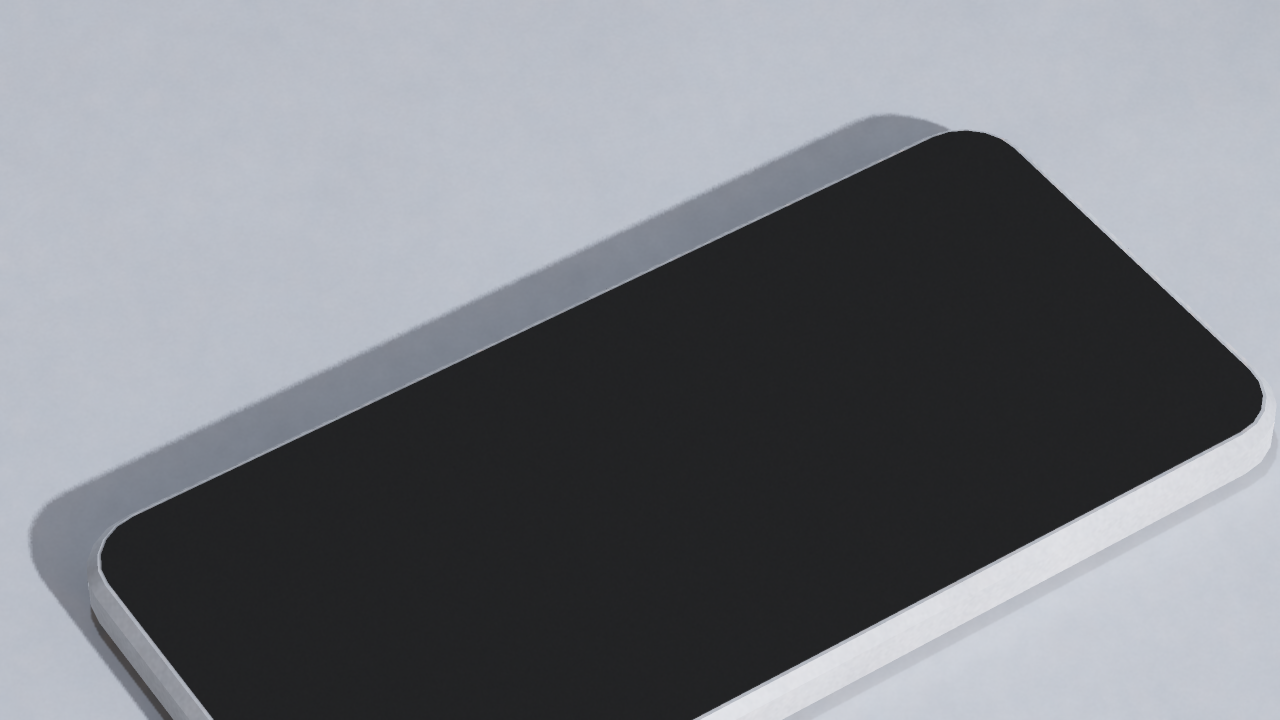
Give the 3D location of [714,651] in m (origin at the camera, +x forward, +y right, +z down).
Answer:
(0.550, 0.010, 0.037)

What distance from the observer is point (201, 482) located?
570 millimetres

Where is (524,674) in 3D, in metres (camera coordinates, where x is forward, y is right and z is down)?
(0.547, -0.015, 0.040)

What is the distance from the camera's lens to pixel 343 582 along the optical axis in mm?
557

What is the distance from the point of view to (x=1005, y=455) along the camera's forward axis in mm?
573

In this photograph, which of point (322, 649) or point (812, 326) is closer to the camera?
point (322, 649)

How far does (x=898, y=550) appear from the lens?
56.1 centimetres

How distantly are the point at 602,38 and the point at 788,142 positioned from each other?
35mm

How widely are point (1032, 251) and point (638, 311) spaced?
0.056 meters

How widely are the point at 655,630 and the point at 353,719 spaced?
4.1 centimetres

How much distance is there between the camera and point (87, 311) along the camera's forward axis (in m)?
0.603

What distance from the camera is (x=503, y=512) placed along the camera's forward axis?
0.566 metres

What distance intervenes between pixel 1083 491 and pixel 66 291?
14.7cm

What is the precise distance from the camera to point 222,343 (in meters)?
0.599

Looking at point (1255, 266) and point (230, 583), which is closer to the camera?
point (230, 583)

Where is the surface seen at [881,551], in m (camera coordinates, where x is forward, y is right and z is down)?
(0.561, 0.031, 0.025)

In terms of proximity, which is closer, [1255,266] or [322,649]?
[322,649]

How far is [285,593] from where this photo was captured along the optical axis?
55.6cm

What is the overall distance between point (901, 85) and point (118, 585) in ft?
0.489

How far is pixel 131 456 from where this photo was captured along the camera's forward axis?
58.4cm
